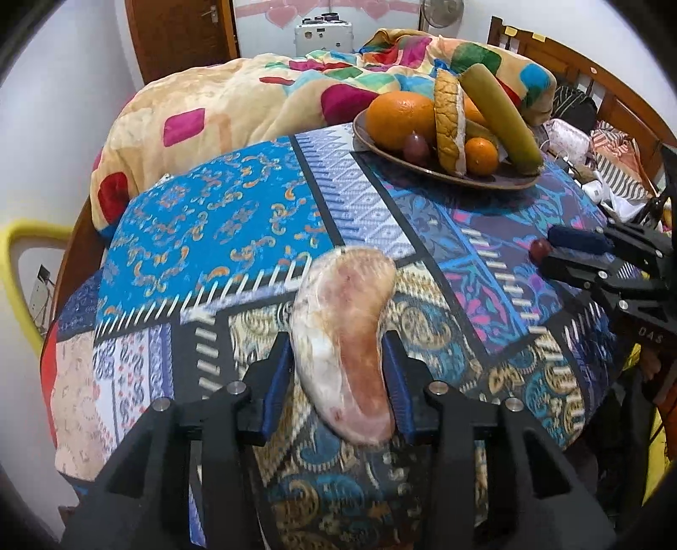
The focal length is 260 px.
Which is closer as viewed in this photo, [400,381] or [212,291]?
[400,381]

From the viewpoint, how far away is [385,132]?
18.5cm

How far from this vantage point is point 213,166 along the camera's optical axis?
0.740 ft

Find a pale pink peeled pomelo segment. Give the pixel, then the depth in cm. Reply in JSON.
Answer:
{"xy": [345, 334], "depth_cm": 10.4}

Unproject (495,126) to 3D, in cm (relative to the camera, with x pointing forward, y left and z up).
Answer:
(17.1, -13.7, 12.9)

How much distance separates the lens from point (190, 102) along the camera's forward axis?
399 mm

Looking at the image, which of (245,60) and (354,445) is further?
(245,60)

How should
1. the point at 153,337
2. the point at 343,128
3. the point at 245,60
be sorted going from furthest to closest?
1. the point at 245,60
2. the point at 343,128
3. the point at 153,337

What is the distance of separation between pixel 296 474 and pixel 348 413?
1.65 inches

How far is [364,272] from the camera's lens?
12.4 cm

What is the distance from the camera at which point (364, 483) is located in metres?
0.09

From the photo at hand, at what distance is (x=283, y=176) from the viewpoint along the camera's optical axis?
0.21 m

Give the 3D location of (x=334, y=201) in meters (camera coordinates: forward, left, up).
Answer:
(0.187, 0.003, 0.052)

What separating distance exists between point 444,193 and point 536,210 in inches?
3.73

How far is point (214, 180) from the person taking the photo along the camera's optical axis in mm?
213

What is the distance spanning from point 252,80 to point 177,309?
55.3 centimetres

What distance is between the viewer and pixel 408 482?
83 millimetres

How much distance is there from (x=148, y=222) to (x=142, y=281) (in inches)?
2.87

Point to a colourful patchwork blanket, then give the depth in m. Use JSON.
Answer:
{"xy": [254, 97], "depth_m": 0.398}
